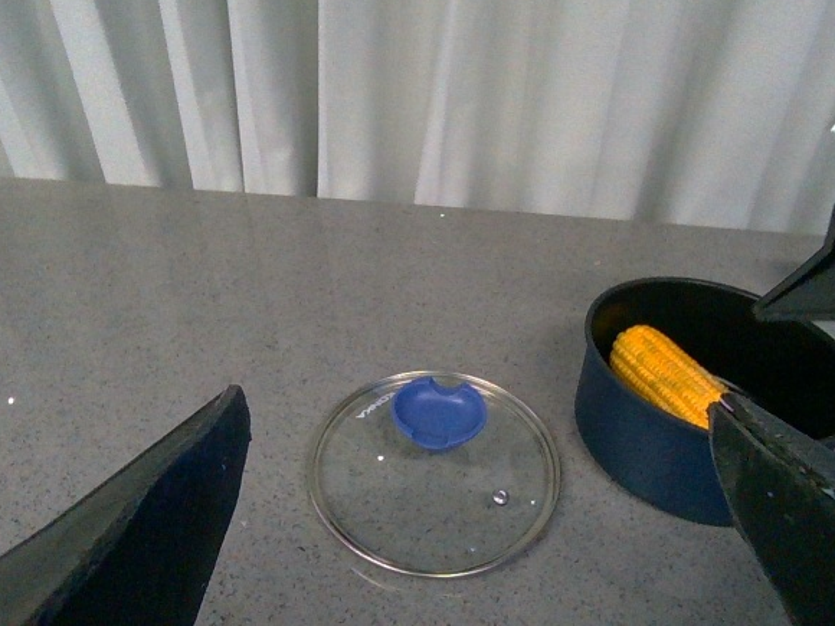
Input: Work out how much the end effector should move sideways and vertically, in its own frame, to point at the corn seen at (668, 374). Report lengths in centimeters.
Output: The gripper should go 16.0 cm right and 17.6 cm down.
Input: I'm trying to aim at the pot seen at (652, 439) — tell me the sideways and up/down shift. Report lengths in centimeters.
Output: Shift 12.9 cm right and 17.7 cm down.
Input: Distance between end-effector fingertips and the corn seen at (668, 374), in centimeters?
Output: 33.2 cm from the fingertips.
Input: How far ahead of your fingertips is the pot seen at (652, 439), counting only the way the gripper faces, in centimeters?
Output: 17.1 cm forward.
